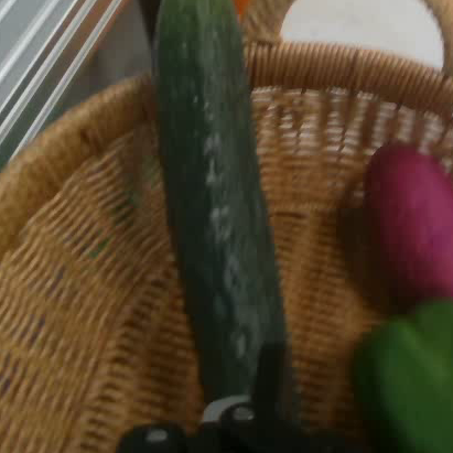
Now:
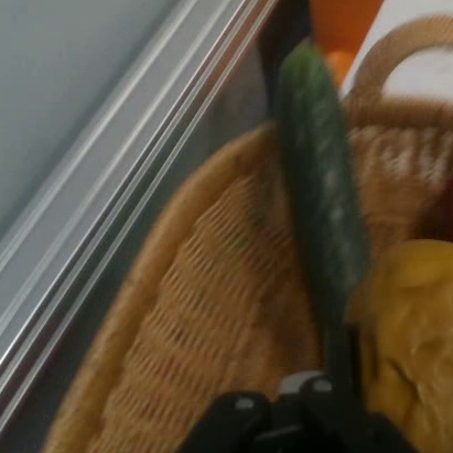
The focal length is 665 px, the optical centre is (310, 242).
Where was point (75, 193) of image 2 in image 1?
out of view
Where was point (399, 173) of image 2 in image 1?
[301, 150]
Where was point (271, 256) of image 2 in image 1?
[140, 263]
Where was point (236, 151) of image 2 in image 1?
[78, 125]
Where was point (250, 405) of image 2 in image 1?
on the gripper
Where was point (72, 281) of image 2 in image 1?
out of view
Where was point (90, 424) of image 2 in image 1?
out of view
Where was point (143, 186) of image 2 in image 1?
out of view
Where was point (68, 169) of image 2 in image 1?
out of view
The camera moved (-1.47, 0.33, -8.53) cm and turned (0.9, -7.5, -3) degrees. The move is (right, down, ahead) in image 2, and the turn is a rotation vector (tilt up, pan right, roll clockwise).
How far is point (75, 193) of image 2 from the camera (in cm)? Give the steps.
Same point in image 1: out of view, so can't triangulate
Depth ~ 48.3 cm
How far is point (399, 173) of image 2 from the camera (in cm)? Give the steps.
Same point in image 1: (301, 150)
Lens distortion: small
With the camera's turn undone = (301, 150) rotated by (-0.9, 7.5, 3) degrees = (393, 162)
Disparity in y = 162 - 173 = -11 px
Pixels from centre = 162 - 242 = -80 px
Depth = (focal length * move down - pixels from centre * move ahead) / disparity = (665 * 0.33 - (-80) * (-8.53)) / (-11) = (219.45 - 682.4) / (-11) = -462.95 / (-11) = 42.1 cm
